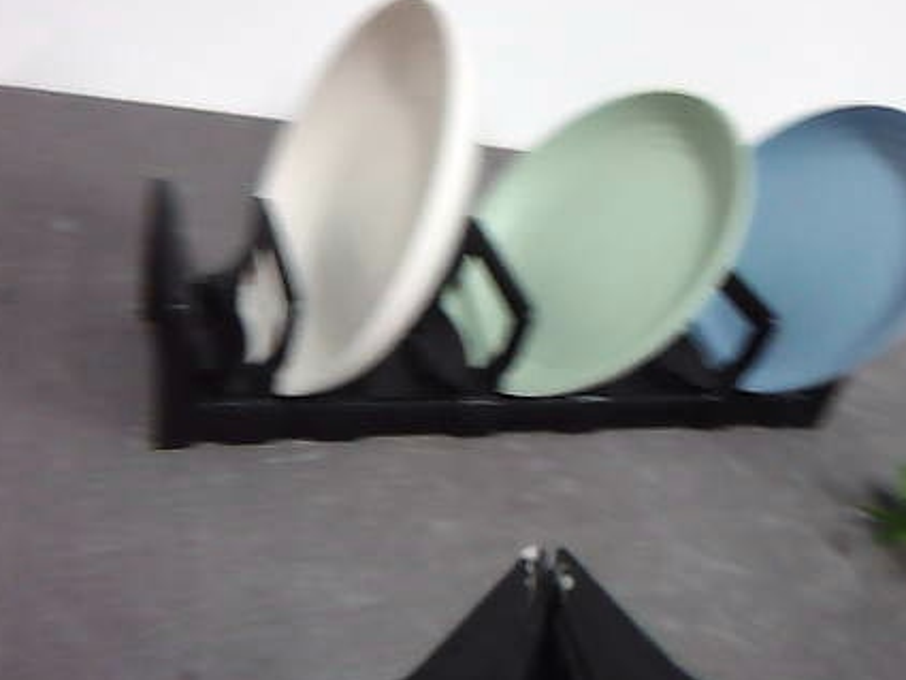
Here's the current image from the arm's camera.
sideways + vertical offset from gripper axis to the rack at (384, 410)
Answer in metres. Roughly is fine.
The gripper should go 0.08 metres left and 0.11 metres down.
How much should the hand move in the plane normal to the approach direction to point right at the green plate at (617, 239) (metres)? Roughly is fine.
You'd move 0.04 metres right and 0.04 metres down.
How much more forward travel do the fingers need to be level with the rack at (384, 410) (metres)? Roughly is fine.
Still 0.33 metres.
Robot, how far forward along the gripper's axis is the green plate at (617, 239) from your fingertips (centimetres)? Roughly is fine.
Roughly 44 centimetres ahead of the tips.
